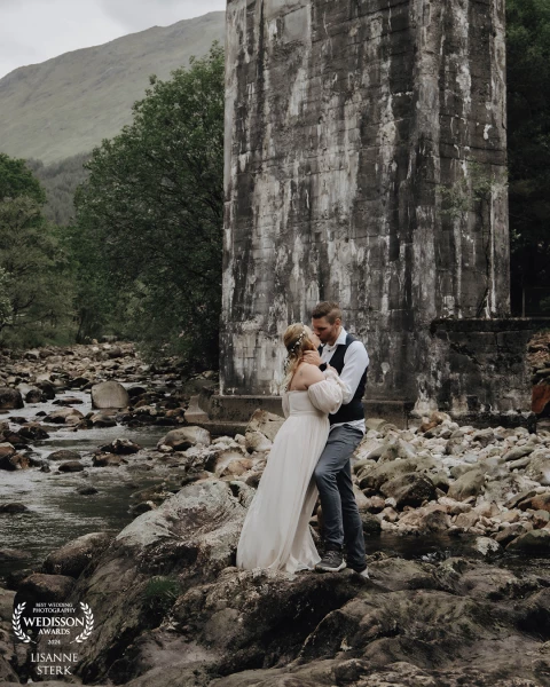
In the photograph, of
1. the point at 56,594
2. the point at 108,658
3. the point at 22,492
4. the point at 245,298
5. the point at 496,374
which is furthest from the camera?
the point at 245,298

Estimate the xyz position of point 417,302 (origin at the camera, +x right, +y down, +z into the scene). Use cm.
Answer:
(254, -72, 1591)

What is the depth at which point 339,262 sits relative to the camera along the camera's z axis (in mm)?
17266

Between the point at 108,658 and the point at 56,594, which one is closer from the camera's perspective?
the point at 108,658

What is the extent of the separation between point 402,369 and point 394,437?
2.36 metres

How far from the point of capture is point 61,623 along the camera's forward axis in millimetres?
6367

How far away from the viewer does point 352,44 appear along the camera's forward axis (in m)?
17.0

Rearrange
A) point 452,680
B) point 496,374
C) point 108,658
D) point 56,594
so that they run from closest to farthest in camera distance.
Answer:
point 452,680 → point 108,658 → point 56,594 → point 496,374

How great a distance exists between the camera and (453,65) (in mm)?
16094

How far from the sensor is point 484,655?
5027mm

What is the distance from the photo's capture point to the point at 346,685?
14.3 feet

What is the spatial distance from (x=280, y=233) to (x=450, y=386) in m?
5.14

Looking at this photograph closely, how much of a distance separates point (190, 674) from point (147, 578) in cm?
146

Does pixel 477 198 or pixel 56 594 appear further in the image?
pixel 477 198

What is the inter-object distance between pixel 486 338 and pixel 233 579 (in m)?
10.6

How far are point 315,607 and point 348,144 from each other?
1273cm

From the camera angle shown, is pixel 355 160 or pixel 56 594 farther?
pixel 355 160

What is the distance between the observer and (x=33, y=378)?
35531 millimetres

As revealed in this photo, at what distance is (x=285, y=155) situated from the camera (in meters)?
18.5

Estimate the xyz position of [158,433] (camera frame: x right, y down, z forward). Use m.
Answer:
(-2.65, 2.05, 20.38)

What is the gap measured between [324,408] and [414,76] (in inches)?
451

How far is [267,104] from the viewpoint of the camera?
1892 centimetres

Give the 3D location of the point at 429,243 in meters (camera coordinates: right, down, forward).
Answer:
(2.75, -1.79, 15.93)
